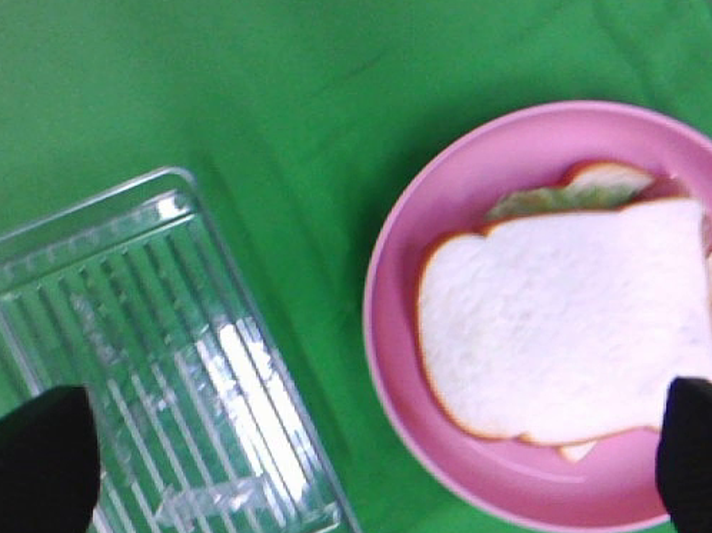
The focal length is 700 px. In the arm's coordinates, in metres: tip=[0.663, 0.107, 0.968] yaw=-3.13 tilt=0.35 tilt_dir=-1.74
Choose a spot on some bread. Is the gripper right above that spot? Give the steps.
Bread: pixel (562, 319)
Going straight down, the gripper lands at: (338, 299)
Offset right in the picture ≈ 0.098 m
Offset up in the picture ≈ -0.003 m
Picture right, in the arm's axes = (cos(yaw), sin(yaw)) = (cos(-3.13), sin(-3.13)) = (-1.000, -0.012)
Picture up, in the arm's axes = (-sin(yaw), cos(yaw)) = (0.012, -1.000)
Move = offset right × picture right + offset up × picture up = 0.098 × (-1.000, -0.012) + (-0.003) × (0.012, -1.000) = (-0.098, 0.002) m
Target = tip + move = (0.663, 0.107) + (-0.098, 0.002) = (0.565, 0.109) m
Distance to move = √((-0.098)² + 0.002²) = 0.098 m
Lined up (within 0.02 m)? 0.098 ≥ 0.02, so no
